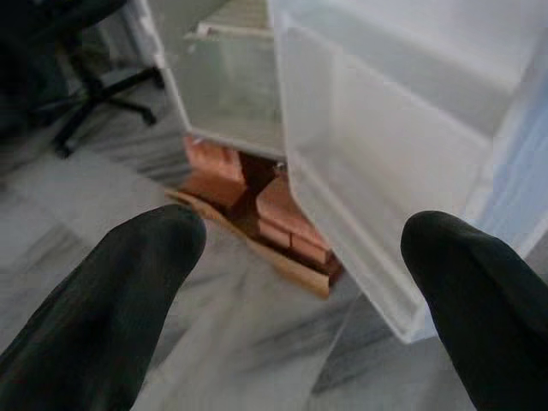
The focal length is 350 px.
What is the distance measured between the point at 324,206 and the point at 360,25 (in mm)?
272

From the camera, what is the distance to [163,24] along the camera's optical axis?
74.8 centimetres

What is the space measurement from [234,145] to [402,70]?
61.4cm

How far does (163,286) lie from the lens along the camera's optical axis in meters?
0.081

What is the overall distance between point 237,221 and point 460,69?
71.8cm

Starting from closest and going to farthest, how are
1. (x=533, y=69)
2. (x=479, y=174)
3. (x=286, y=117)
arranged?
(x=533, y=69) → (x=479, y=174) → (x=286, y=117)

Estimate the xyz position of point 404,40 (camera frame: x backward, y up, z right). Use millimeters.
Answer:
(-362, 171, 133)

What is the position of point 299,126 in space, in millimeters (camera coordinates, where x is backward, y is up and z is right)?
(-566, 128, 37)

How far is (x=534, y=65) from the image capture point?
0.186 metres

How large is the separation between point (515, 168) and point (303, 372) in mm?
633

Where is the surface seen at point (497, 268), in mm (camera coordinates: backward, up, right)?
(-67, -12, 42)

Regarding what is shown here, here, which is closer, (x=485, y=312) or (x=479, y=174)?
(x=485, y=312)

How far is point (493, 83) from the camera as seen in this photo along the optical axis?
299 mm

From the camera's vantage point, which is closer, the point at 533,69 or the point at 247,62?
the point at 533,69

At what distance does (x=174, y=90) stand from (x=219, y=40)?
16.4 centimetres

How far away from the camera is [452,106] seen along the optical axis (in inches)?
11.58

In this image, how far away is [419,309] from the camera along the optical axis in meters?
0.415

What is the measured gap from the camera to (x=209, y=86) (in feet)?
3.037

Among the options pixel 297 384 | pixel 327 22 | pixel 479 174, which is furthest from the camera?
pixel 297 384

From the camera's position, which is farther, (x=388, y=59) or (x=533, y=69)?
(x=388, y=59)

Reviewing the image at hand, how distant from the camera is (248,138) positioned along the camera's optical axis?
0.883 m

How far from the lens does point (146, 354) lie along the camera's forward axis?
0.237 feet

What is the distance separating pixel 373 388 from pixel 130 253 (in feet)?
2.476
